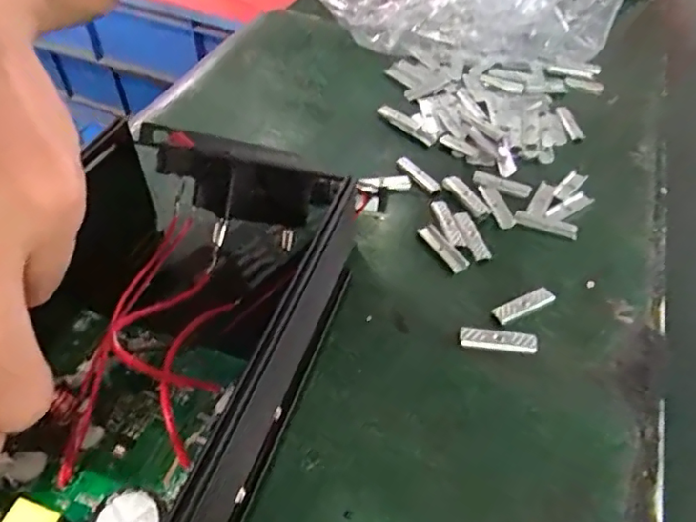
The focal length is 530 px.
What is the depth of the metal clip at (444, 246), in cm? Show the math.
Edge pixels: (423, 227), (464, 270)
Actual size ≈ 2.8 cm
Apparent size = √((464 - 423)² + (270 - 227)²) = 59 px
Distance from the camera = focal length × actual size / apparent size = 530 × 2.8 / 59 = 25.2 cm
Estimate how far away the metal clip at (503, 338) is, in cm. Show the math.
Edge pixels: (458, 336), (537, 344)
Actual size ≈ 3.2 cm
Apparent size = √((537 - 458)² + (344 - 336)²) = 79 px
Distance from the camera = focal length × actual size / apparent size = 530 × 3.2 / 79 = 21.5 cm
